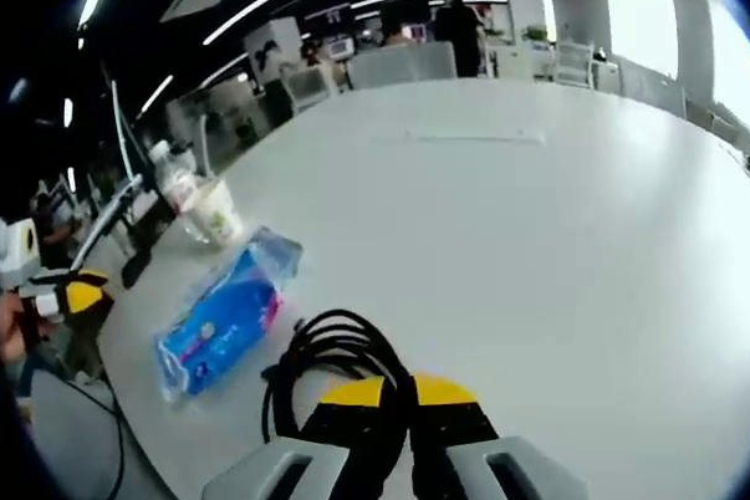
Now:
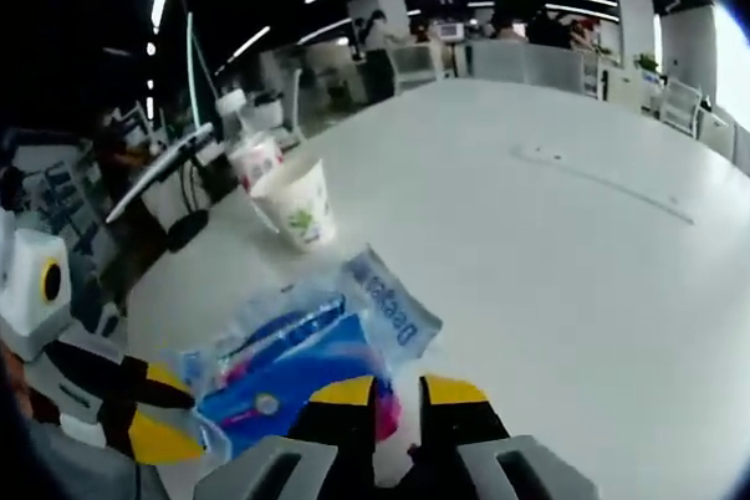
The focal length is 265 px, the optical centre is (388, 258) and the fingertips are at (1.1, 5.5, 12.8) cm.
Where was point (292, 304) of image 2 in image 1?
[218, 275]
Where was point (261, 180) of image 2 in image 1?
[187, 201]
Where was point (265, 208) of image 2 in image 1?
[193, 217]
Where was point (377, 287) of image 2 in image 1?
[265, 243]
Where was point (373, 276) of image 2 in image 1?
[263, 238]
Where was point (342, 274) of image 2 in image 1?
[247, 246]
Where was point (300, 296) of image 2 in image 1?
[222, 269]
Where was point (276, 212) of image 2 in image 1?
[201, 219]
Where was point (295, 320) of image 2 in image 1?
[220, 281]
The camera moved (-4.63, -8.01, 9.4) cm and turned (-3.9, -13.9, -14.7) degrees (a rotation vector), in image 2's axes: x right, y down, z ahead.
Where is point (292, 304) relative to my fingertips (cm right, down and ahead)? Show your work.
Same point in image 1: (218, 275)
Lens distortion: too large to triangulate
Depth ≈ 20.7 cm
Right of the camera ≈ -7.9 cm
Down from the camera ≈ 3.7 cm
Offset = (right, down, depth) − fingertips = (-7.9, 3.7, 20.7) − (1.1, 5.5, 12.8) = (-9.0, -1.8, 7.9) cm
Would closing now pinch that exact spot? no
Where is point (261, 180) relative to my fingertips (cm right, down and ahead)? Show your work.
Same point in image 1: (187, 201)
Lens distortion: too large to triangulate
Depth ≈ 23.6 cm
Right of the camera ≈ -12.8 cm
Down from the camera ≈ -7.8 cm
Offset = (right, down, depth) − fingertips = (-12.8, -7.8, 23.6) − (1.1, 5.5, 12.8) = (-13.9, -13.3, 10.8) cm
Would closing now pinch that exact spot? no
